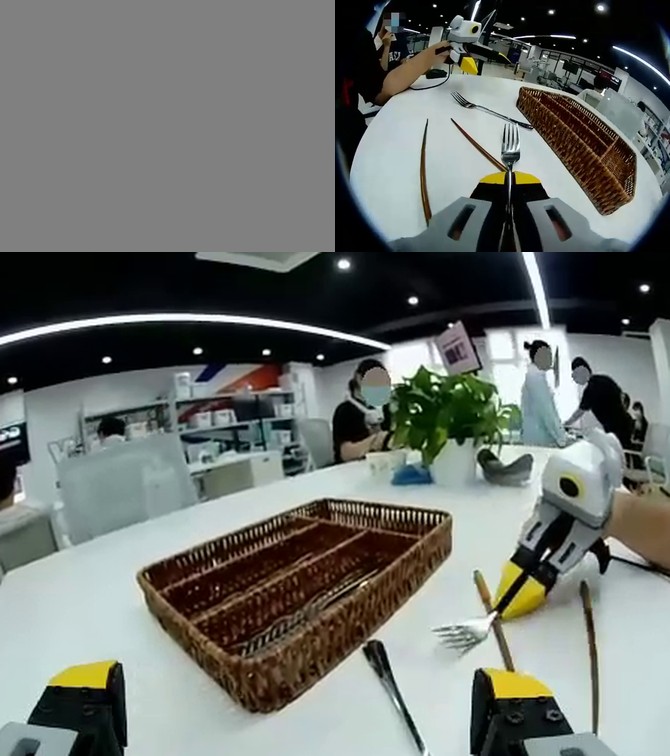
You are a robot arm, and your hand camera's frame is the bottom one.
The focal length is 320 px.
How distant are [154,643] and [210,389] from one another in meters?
5.706

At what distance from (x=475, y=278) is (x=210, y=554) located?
4.515 m

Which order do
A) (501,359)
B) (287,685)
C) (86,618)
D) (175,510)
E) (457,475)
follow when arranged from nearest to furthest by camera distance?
(287,685), (86,618), (457,475), (175,510), (501,359)

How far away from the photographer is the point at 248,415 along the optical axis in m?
3.783

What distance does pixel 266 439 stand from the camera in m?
3.917

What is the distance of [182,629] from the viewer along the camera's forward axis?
221 millimetres

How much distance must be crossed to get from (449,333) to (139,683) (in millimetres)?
2369

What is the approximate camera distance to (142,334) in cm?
343.9

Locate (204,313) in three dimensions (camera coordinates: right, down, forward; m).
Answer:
(-1.516, -2.328, 3.073)

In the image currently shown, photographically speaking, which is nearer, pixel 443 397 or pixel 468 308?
pixel 443 397

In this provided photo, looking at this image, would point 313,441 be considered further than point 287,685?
Yes

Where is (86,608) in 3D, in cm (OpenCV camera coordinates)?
(-35.0, 14.7, 32.5)

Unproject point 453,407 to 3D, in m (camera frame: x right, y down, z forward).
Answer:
(0.286, -0.228, 0.697)

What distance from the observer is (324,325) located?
14.911 feet

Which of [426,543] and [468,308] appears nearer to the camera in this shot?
[426,543]

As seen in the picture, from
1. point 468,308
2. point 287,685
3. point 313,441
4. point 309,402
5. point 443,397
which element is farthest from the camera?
point 309,402

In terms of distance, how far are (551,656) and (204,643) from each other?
0.274 meters

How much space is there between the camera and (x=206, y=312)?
3.284 meters

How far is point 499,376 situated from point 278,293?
11.729 ft

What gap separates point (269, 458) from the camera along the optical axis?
3.207 meters

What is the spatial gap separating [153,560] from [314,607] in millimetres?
352

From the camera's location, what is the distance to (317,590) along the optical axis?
330mm

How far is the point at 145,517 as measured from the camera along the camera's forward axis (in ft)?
2.810
